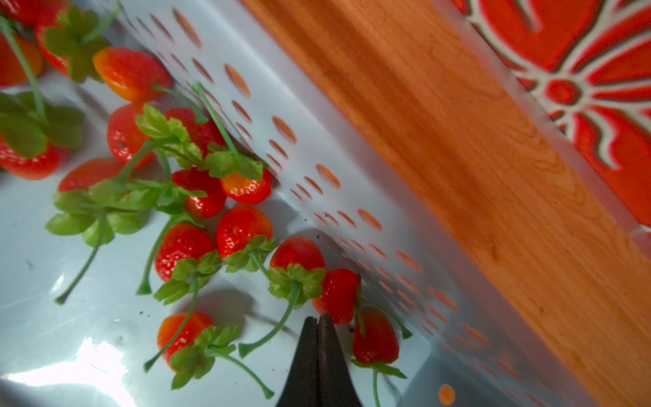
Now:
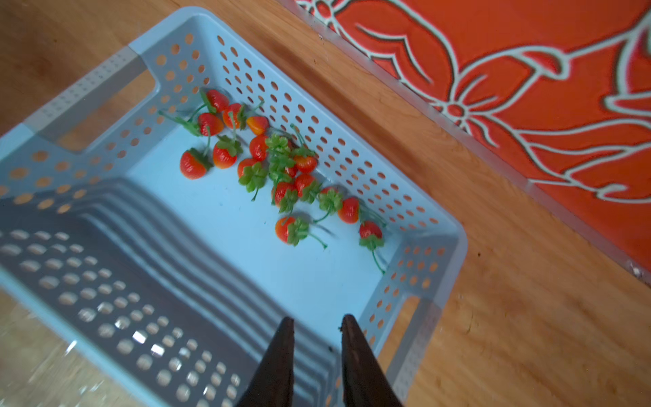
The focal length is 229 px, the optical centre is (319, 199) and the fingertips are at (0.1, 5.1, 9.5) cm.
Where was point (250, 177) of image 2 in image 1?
[94, 216]
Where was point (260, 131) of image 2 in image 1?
[132, 94]
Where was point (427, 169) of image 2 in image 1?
[497, 206]
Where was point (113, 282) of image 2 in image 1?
out of view
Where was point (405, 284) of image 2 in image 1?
out of view
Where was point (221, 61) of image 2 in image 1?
out of view
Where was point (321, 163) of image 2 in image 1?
[284, 188]
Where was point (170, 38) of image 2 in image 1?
out of view
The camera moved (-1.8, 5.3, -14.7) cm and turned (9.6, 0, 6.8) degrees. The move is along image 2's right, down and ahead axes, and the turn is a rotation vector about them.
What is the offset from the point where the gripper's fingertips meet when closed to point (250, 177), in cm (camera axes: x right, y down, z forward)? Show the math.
In image 1: (94, 216)
Lens distortion: small
Corrected for the turn = (94, 216) rotated by (-9.6, 0, -6.8) degrees = (92, 283)
Parallax in x = 92 - 250 = -158 px
Pixels from centre = 92 - 319 = -227 px
Depth = (focal length * move right - pixels from centre * move ahead) / parallax = (229 * (-1.8) - (-227) * (-14.7)) / (-158) = (-412.2 - 3336.9) / (-158) = -3749.1 / (-158) = 23.7 cm
Right of the camera: about -7.1 cm
Down from the camera: about -2.1 cm
Offset = (right, down, depth) - fingertips = (-7.1, -2.1, 23.7) - (0.1, 5.1, 9.5) = (-7.2, -7.2, 14.2) cm
Between the fingers? no
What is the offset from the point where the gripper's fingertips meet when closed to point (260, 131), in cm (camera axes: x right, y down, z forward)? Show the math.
In image 1: (132, 94)
Lens distortion: small
Corrected for the turn = (132, 94) rotated by (-9.6, 0, -6.8) degrees = (133, 159)
Parallax in x = 133 - 260 = -127 px
Pixels from centre = 133 - 319 = -186 px
Depth = (focal length * move right - pixels from centre * move ahead) / parallax = (229 * (-1.8) - (-186) * (-14.7)) / (-127) = (-412.2 - 2734.2) / (-127) = -3146.4 / (-127) = 24.8 cm
Right of the camera: about -6.4 cm
Down from the camera: about -6.8 cm
Offset = (right, down, depth) - fingertips = (-6.4, -6.8, 24.8) - (0.1, 5.1, 9.5) = (-6.5, -11.9, 15.3) cm
Between the fingers? no
